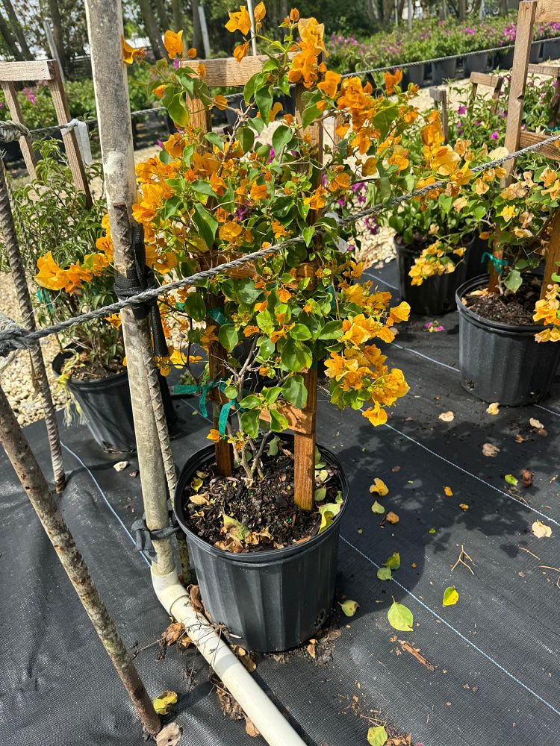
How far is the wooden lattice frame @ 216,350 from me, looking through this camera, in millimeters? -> 1393 mm
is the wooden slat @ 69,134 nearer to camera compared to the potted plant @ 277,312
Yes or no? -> No
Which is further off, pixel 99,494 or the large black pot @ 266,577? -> Pixel 99,494
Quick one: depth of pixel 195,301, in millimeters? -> 1276 mm
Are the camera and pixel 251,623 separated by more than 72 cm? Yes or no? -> Yes
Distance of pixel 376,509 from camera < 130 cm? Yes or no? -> No
